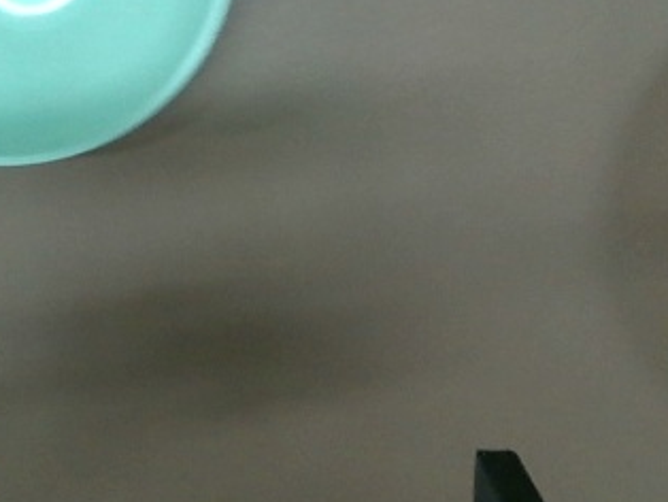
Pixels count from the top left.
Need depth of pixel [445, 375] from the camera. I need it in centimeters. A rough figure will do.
Somewhere near 34cm.
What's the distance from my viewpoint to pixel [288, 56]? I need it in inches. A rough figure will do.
12in, roughly.
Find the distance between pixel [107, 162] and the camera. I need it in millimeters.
292mm, roughly.
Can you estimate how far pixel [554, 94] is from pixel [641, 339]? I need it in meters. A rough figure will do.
0.11m
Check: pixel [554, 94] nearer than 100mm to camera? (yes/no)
no
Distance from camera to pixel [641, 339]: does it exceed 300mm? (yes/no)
yes
